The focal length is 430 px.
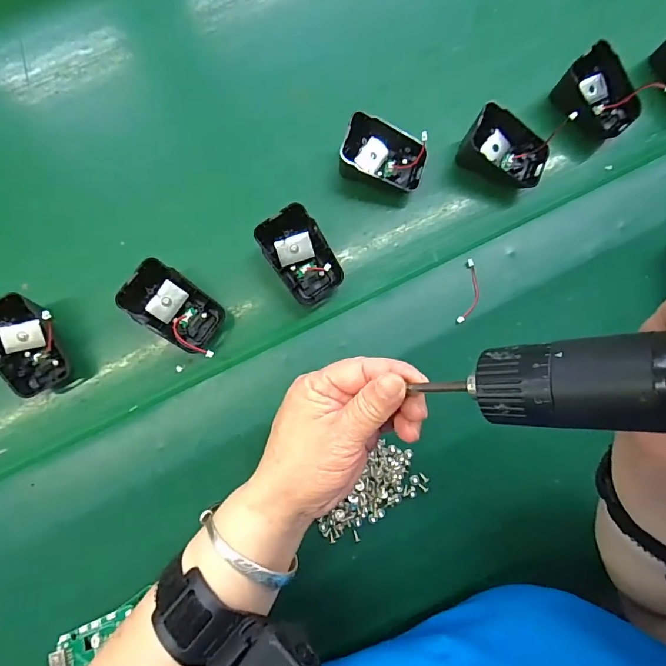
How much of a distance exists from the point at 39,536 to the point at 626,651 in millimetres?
375

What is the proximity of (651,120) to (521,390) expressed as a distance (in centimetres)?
35.5

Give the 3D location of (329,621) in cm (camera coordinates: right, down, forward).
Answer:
(-0.3, 20.4, 30.3)

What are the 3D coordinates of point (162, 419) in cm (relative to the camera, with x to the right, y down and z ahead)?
(-13.1, 6.6, 32.9)

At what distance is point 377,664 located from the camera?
255mm

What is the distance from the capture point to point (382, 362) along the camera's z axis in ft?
0.768

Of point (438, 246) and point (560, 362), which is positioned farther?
point (438, 246)

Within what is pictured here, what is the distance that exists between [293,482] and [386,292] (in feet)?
0.582

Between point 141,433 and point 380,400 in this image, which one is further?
point 141,433

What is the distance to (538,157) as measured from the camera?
352 millimetres

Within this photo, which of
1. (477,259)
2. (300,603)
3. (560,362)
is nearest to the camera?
(560,362)

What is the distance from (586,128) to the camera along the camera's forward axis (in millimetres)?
355

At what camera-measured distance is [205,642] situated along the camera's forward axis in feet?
0.740

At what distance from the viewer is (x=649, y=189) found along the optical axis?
1.191 feet

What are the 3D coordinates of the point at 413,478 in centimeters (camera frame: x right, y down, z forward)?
(6.3, 11.3, 33.3)

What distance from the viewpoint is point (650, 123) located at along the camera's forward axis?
37.3 cm

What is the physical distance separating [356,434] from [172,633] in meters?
0.140

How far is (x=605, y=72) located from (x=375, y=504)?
394mm

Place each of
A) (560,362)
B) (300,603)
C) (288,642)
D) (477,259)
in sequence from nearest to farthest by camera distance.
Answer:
(560,362)
(288,642)
(300,603)
(477,259)

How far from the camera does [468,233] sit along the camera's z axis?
1.173 feet

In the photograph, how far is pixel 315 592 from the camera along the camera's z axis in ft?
1.010

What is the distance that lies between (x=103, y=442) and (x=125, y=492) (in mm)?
41

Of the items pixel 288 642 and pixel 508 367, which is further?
pixel 288 642
